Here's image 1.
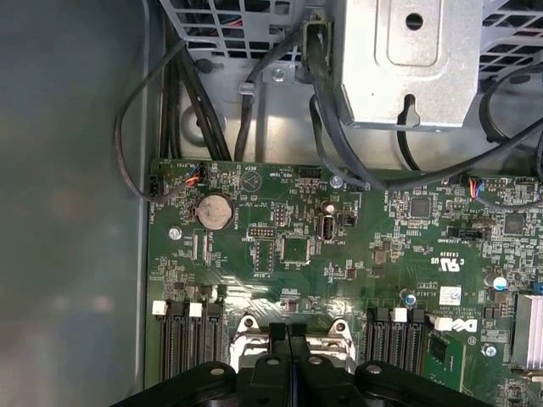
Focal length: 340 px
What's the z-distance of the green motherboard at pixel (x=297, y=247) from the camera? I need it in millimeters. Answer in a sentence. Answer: That's 203mm.
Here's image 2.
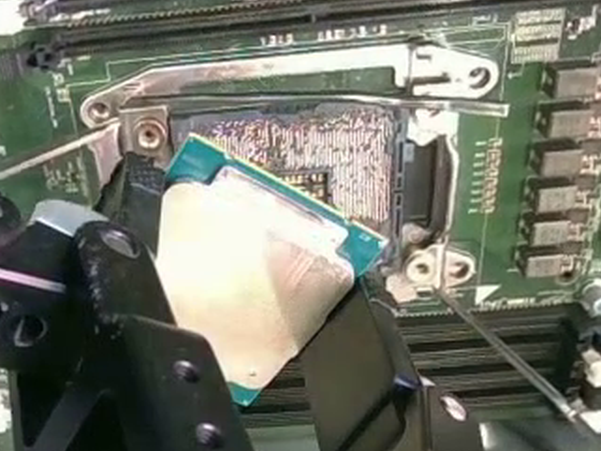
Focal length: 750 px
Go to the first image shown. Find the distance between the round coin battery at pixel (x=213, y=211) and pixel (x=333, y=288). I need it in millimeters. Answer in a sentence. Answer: I'd say 85mm.
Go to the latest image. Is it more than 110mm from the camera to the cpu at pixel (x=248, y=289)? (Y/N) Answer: Y
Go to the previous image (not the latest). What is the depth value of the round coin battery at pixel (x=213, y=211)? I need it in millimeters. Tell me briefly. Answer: 195mm, roughly.
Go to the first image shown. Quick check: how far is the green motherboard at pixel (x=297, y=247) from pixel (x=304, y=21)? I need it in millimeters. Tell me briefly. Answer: 120mm or so.
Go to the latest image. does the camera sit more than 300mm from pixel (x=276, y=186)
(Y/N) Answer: N
